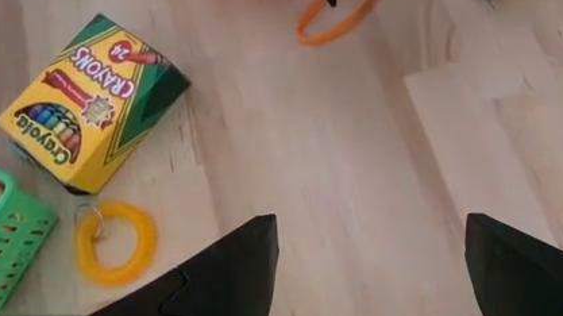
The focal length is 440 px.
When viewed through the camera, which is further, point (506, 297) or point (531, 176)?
point (531, 176)

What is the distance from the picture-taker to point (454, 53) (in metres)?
0.275

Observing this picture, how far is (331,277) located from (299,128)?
0.311ft

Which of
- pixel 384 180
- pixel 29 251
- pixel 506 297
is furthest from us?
pixel 29 251

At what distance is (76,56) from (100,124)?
5.5 centimetres

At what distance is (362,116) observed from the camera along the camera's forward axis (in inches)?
10.83

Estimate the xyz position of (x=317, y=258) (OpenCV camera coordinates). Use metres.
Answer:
(0.022, 0.059, 0.254)

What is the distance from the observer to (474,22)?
10.99 inches

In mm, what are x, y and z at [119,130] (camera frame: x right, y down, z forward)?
(-98, -17, 283)

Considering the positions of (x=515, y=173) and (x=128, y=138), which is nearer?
(x=515, y=173)

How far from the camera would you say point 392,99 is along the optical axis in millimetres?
275

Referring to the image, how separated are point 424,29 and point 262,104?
0.120 m

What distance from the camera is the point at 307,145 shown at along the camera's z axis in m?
0.277

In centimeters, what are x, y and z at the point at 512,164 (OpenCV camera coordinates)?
(13.7, 0.4, 24.5)

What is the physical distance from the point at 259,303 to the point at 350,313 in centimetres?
16.5

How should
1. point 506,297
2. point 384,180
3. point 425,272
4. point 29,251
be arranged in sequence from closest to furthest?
1. point 506,297
2. point 425,272
3. point 384,180
4. point 29,251

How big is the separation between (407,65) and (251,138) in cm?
11.2

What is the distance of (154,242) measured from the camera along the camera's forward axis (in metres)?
0.278

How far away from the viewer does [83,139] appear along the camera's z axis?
0.921 ft

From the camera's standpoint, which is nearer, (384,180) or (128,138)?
(384,180)

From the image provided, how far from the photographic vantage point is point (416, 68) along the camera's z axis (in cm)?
27.7

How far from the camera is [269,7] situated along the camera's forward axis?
0.316 meters

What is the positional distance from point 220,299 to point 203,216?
0.693ft
